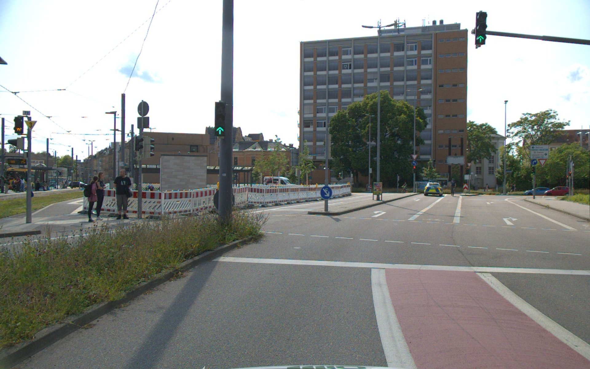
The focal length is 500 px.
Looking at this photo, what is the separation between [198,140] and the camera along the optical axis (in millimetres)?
67611

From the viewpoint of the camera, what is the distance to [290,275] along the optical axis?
312 inches

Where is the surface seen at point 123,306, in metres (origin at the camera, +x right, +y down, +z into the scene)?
(-2.02, 1.36, 5.70)

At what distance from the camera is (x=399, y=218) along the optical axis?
20.8 meters

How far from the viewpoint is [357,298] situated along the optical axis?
658 centimetres

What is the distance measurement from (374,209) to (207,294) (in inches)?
785

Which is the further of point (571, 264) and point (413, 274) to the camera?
point (571, 264)

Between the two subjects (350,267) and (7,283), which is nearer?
(7,283)

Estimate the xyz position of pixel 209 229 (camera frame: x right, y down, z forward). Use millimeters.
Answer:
(-1788, 904, 9810)

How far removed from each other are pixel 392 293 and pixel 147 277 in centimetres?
333

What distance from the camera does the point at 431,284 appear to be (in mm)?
7641

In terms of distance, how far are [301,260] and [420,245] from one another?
13.4ft

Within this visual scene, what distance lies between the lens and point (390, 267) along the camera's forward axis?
8.96 metres

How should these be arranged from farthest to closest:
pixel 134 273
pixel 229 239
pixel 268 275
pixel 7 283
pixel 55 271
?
pixel 229 239 → pixel 268 275 → pixel 134 273 → pixel 55 271 → pixel 7 283

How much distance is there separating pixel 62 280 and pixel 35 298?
1407 millimetres

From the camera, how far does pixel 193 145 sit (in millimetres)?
67473

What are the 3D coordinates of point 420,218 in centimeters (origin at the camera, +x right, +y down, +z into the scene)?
(506, 149, 2080)

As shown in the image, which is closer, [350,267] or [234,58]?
[350,267]

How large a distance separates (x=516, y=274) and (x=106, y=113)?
71.8 ft

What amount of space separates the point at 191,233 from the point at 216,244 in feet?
3.28

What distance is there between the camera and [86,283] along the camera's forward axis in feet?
18.0

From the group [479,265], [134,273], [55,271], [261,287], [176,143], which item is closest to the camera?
[55,271]

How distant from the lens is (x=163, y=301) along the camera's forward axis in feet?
19.8
